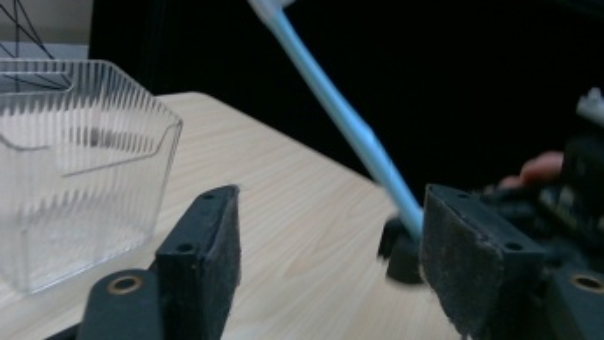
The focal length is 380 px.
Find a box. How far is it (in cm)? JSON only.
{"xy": [55, 163], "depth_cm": 19.5}
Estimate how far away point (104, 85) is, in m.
0.29
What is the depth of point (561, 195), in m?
0.21
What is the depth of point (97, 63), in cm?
27.9
